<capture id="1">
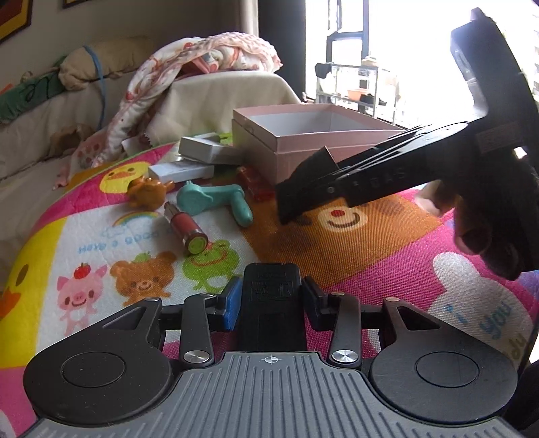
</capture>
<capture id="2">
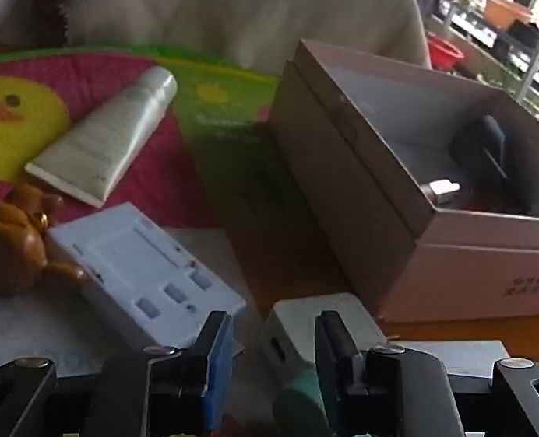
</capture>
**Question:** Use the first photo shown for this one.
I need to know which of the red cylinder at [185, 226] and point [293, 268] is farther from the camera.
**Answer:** the red cylinder at [185, 226]

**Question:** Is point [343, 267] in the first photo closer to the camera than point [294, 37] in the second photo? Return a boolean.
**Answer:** true

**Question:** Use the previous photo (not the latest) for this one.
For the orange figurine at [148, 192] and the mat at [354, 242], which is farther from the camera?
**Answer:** the orange figurine

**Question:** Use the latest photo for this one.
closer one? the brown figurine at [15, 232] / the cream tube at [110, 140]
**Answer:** the brown figurine

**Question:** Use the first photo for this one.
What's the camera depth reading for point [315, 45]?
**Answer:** ~283.4 cm

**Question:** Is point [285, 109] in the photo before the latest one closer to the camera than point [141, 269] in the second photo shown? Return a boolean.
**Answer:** false

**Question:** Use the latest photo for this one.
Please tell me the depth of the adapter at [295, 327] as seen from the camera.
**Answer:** ~22.7 cm

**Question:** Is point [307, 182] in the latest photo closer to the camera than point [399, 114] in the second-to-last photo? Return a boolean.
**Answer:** true

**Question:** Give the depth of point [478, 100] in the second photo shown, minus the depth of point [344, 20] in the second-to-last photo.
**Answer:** -157.1 cm

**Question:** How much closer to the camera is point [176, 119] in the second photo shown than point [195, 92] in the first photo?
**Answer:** 6.5 cm

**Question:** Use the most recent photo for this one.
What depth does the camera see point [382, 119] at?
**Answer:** ~43.8 cm

